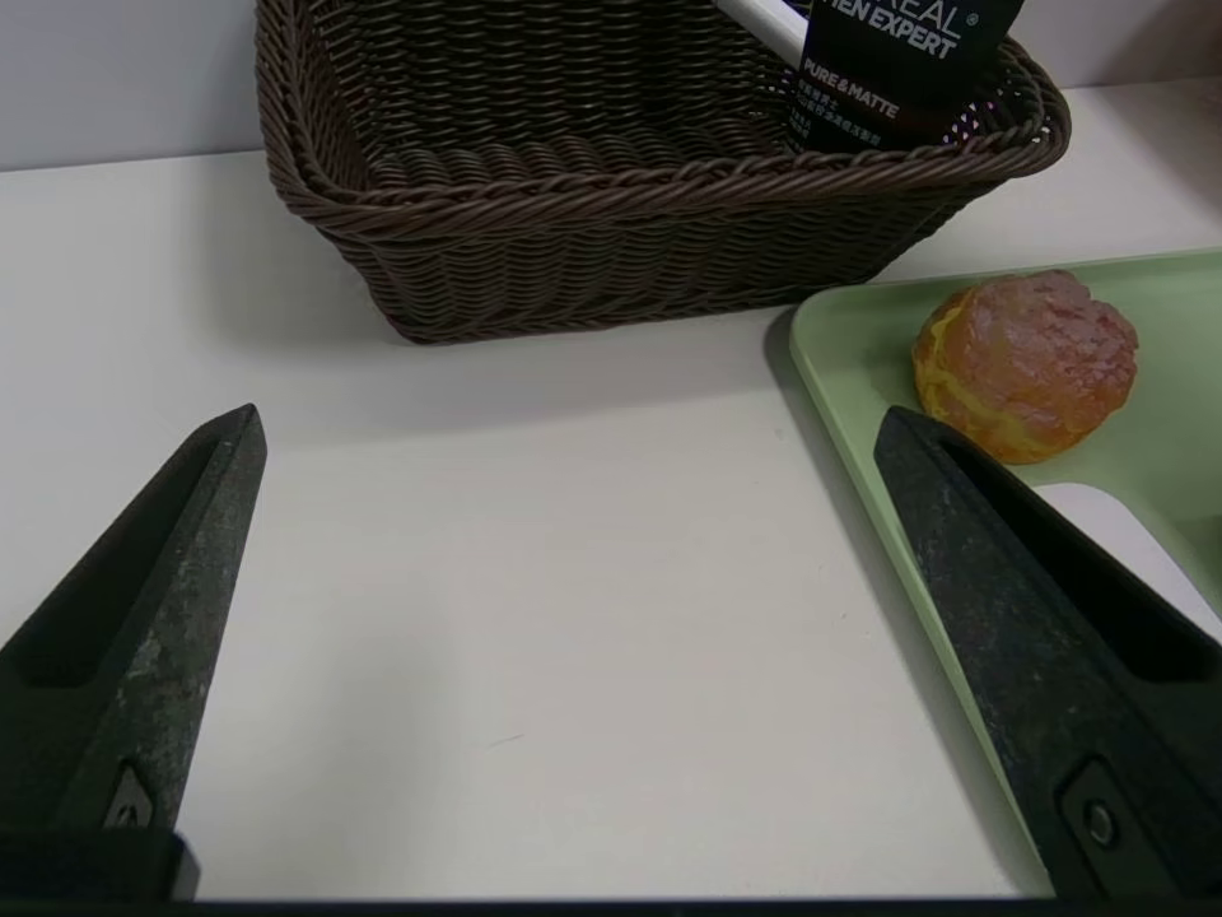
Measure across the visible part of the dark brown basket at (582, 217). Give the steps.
Physical size ≈ 27.0 cm
Edges: (269, 172), (1038, 172)
Apparent size = 1038 - 269 = 769 px
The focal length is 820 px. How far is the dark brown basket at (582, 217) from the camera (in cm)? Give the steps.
Distance = focal length × physical size / apparent size = 820 × 27.0 / 769 = 28.8 cm
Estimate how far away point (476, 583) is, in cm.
29.4
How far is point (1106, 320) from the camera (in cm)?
29.2
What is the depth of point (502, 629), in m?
0.28
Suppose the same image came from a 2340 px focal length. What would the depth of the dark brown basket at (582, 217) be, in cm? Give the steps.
Distance = focal length × physical size / apparent size = 2340 × 27.0 / 769 = 82.2 cm
